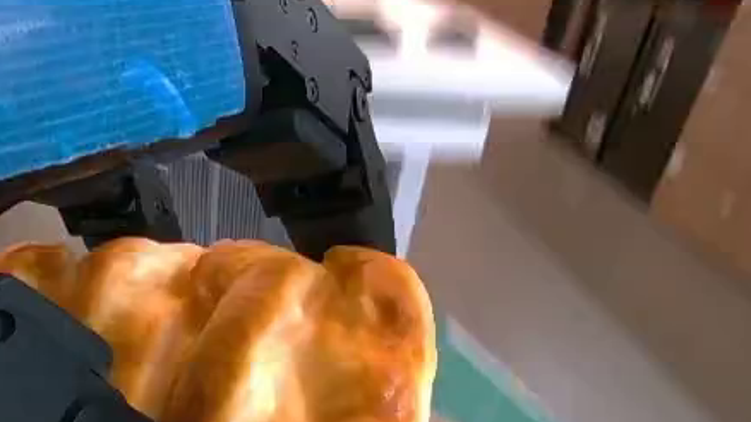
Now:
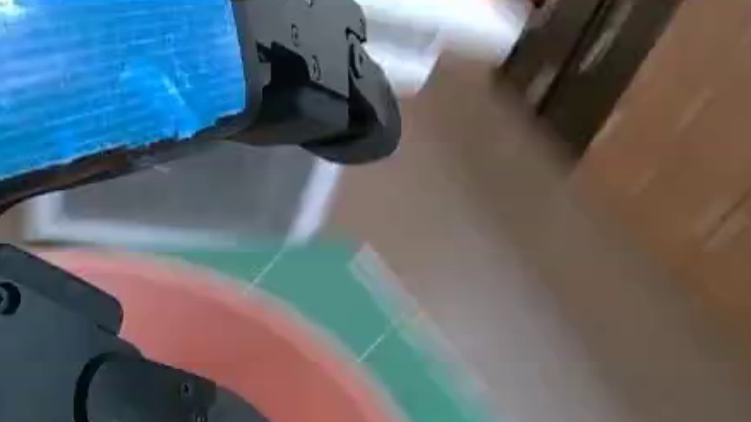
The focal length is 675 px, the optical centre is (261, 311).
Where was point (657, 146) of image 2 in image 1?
[735, 169]
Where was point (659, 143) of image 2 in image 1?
[736, 166]
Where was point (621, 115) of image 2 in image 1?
[689, 145]
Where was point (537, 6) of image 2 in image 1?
[577, 58]
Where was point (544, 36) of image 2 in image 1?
[591, 83]
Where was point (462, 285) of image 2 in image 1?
[553, 341]
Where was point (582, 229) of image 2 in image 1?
[670, 265]
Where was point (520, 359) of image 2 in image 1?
[630, 409]
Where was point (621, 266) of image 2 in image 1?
[722, 297]
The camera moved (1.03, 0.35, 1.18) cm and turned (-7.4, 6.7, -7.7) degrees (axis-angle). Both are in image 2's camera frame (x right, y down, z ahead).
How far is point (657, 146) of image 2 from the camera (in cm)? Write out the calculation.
Match in image 1: (735, 169)
Lens distortion: small
Without the rotation = (735, 169) rotated by (7.4, -6.7, 7.7) degrees = (656, 147)
Disparity in x = 656 − 657 = -1 px, too small to triangulate
Depth ≈ 236.0 cm
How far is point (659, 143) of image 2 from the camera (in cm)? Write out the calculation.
Match in image 1: (736, 166)
Lens distortion: small
Without the rotation = (736, 166) rotated by (7.4, -6.7, 7.7) degrees = (658, 144)
Disparity in x = 658 − 659 = -1 px, too small to triangulate
Depth ≈ 235.4 cm
